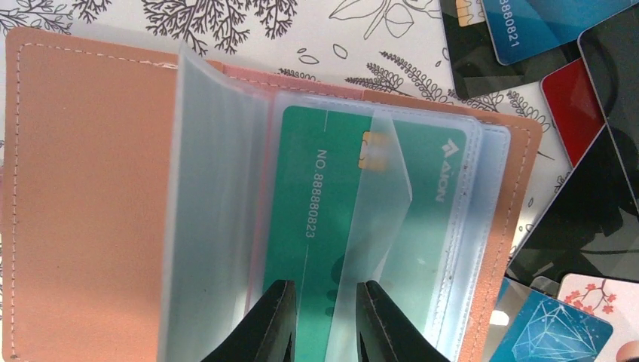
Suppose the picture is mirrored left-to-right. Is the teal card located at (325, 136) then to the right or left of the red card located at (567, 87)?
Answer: right
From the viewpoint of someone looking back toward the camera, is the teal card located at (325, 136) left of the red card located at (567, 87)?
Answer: no
